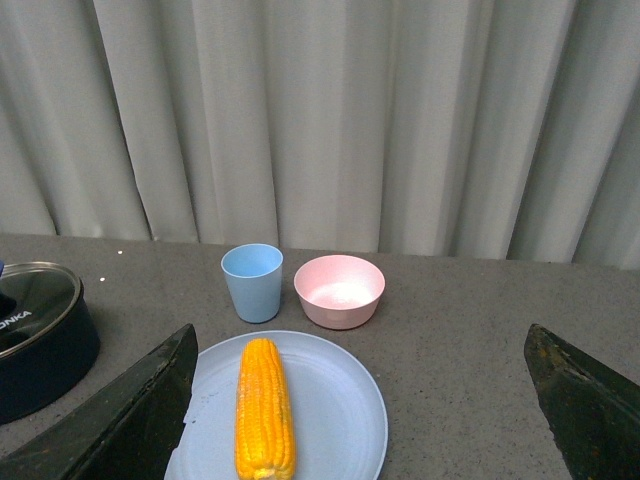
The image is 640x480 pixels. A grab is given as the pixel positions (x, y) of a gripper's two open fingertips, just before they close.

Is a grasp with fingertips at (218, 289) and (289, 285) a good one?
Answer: Yes

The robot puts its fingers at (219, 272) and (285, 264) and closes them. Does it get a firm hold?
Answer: Yes

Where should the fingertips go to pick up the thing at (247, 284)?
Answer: [[218, 283], [289, 275]]

